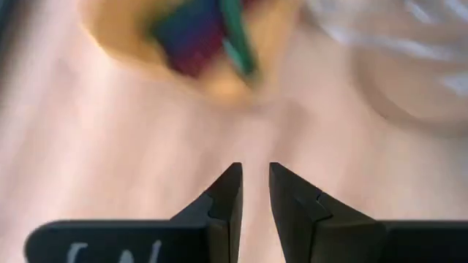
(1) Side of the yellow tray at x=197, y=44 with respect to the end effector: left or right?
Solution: Left, judging by the image.
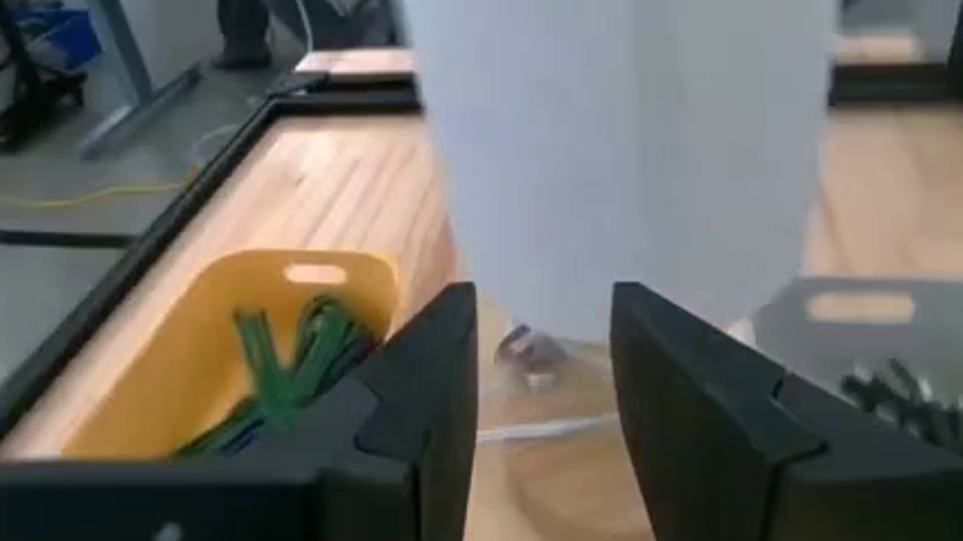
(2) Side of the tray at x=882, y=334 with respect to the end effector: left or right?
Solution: Right, judging by the image.
